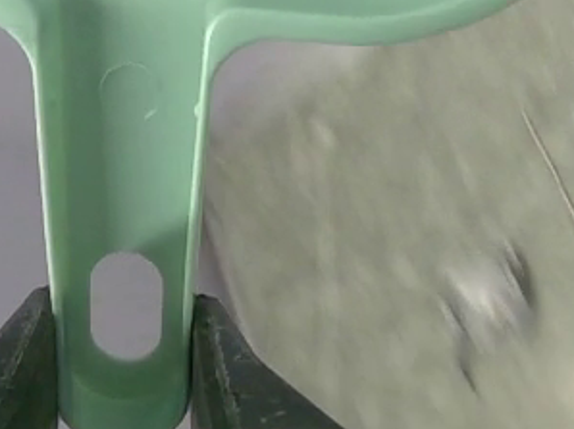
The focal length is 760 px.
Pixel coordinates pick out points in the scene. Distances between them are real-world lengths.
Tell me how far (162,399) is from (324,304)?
49.3 cm

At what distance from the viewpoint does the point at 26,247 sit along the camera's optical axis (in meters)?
0.579

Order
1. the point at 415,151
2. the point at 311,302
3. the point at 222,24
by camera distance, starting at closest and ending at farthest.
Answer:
the point at 222,24 < the point at 415,151 < the point at 311,302

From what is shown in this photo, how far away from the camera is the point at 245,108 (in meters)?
0.700

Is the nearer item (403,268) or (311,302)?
(403,268)

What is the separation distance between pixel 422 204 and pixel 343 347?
12.7cm

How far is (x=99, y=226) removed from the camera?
0.400 feet

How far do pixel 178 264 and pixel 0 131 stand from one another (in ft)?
1.754

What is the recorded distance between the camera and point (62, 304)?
0.410 ft

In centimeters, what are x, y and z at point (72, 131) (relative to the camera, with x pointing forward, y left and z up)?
(11.4, 3.3, 1.3)

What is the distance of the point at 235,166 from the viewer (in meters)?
0.702

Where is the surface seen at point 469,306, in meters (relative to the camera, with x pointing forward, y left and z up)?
(0.539, -0.122, -0.063)

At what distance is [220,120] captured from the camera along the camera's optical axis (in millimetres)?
722

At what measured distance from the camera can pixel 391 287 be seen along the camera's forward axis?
58.6cm

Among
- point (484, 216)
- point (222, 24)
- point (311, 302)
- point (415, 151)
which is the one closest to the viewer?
point (222, 24)

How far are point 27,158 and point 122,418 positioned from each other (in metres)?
0.540

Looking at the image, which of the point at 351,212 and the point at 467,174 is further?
the point at 351,212

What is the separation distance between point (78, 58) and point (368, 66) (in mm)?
529

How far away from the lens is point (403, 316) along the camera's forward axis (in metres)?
0.577

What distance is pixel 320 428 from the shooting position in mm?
85

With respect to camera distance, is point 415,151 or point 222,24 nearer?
point 222,24

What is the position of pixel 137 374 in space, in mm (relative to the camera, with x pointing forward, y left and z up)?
(132, 27, -29)

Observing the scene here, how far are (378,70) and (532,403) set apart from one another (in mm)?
271
